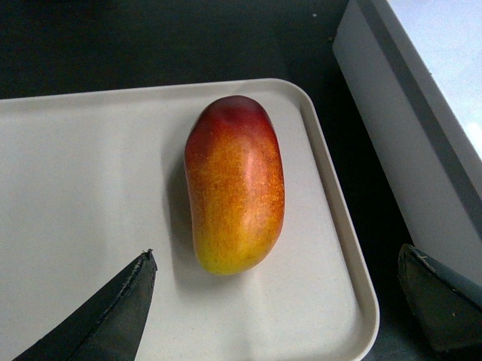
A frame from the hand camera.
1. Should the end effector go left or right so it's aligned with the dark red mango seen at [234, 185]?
Left
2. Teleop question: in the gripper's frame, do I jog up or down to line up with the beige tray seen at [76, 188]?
Down
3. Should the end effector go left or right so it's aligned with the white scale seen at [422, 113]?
Right
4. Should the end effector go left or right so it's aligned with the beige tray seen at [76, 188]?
Left
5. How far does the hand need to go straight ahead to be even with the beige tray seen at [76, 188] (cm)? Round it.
11 cm
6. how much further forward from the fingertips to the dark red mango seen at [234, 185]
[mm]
64 mm
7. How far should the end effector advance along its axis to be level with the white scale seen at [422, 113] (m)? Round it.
0.08 m
